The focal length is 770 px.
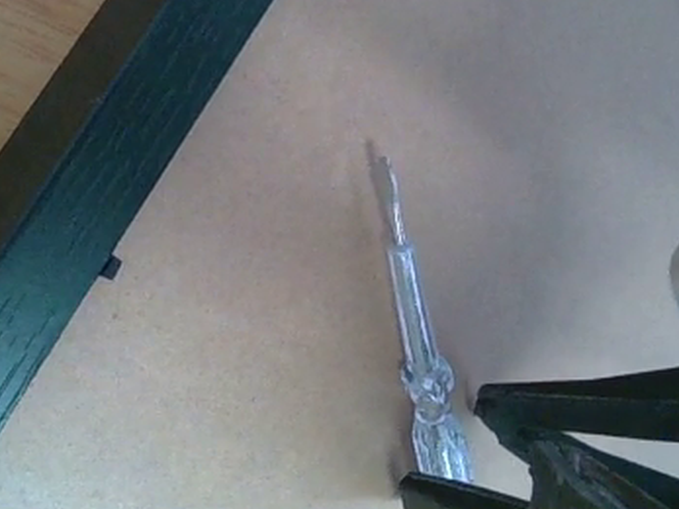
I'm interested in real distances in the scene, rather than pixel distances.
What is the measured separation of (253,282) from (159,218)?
2.9 centimetres

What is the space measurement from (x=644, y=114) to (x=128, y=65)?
20.3cm

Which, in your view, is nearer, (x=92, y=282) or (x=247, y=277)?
(x=92, y=282)

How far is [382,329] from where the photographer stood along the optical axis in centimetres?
20.1

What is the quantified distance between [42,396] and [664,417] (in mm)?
138

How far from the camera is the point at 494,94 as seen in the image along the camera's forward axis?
0.213 meters

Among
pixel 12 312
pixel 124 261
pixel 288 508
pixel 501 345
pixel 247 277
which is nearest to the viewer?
pixel 12 312

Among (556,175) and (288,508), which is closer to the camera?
(288,508)

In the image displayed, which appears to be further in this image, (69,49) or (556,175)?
(556,175)

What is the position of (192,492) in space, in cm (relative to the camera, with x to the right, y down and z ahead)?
(-3.2, 5.2, 16.8)

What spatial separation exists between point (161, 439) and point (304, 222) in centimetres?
5.7

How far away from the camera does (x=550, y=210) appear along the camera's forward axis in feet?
0.803

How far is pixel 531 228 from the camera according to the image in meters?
0.240

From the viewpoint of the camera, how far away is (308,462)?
7.58 inches

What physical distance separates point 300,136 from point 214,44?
0.036m

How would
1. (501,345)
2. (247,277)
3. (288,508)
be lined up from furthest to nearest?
(501,345) → (288,508) → (247,277)

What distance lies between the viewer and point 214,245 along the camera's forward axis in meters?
0.159

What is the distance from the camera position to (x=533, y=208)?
238 millimetres

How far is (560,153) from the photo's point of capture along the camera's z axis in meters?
0.242

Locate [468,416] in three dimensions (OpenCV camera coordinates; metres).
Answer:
(0.037, 0.047, 0.235)

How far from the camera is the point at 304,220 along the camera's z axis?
0.574 feet

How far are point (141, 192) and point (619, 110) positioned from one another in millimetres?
182

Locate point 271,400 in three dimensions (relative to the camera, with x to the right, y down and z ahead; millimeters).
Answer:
(-16, 34, 179)
